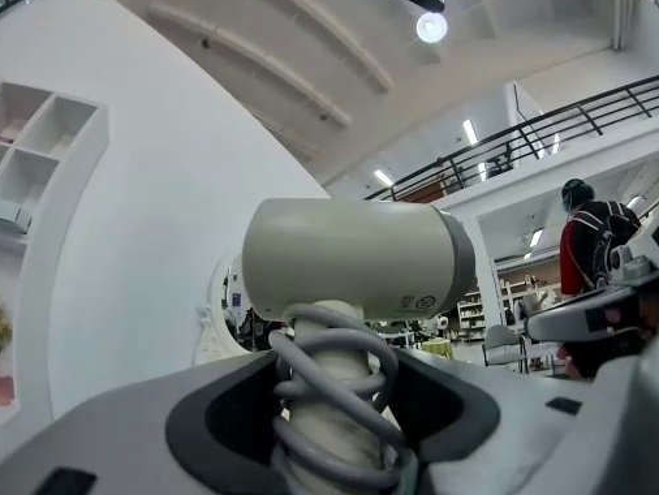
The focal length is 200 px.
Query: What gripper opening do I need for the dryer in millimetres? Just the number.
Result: 60
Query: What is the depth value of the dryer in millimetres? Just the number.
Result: 104
